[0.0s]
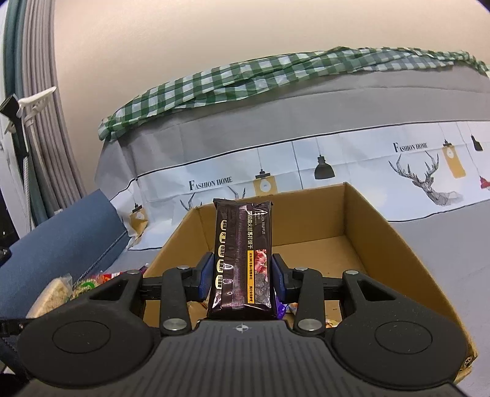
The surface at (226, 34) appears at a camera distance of 662 mm.
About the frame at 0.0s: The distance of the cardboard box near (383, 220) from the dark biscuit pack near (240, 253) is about 193 mm.
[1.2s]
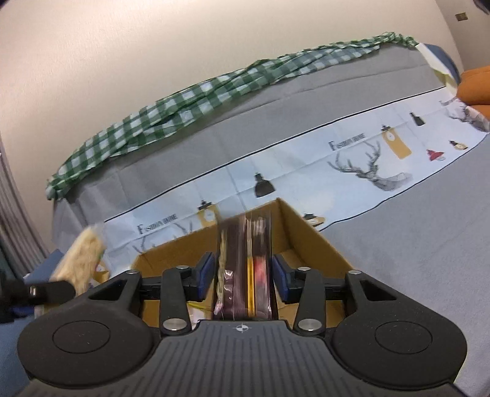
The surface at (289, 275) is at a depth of 97 mm.
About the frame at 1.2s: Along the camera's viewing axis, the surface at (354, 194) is 539 mm out.
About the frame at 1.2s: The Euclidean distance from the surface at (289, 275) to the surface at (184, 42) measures 890 mm.
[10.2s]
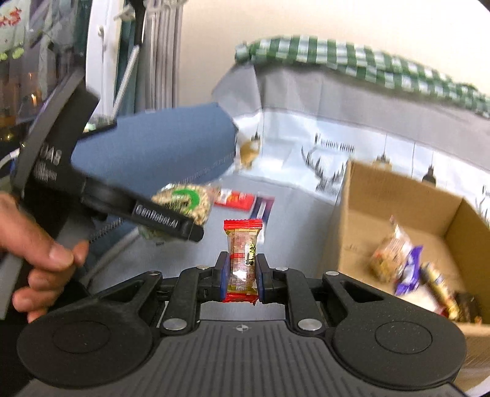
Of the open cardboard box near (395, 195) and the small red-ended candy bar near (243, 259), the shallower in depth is the small red-ended candy bar.
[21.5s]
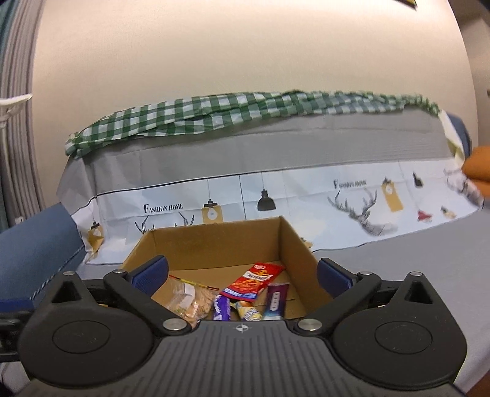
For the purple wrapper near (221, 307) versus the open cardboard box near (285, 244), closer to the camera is the purple wrapper.
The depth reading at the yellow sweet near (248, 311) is 316 mm.
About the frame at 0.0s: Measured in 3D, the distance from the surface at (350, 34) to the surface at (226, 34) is 455 mm.
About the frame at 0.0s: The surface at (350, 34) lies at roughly 585 mm from the camera.
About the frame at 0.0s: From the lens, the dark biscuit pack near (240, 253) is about 132 mm away.
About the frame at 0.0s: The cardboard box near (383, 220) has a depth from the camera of 231 mm.
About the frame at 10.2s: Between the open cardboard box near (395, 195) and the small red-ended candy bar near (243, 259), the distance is 388 mm.
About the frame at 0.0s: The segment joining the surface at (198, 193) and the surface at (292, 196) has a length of 356 mm.
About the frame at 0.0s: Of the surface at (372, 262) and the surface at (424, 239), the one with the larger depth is the surface at (424, 239).
